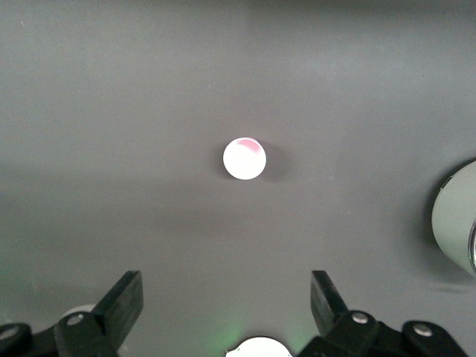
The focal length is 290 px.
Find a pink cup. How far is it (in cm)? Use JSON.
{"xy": [244, 158], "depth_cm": 56.2}
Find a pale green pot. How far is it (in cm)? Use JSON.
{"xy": [453, 222], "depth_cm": 51.1}
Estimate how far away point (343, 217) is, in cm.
61.5
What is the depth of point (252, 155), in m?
0.56
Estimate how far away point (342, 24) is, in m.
0.52
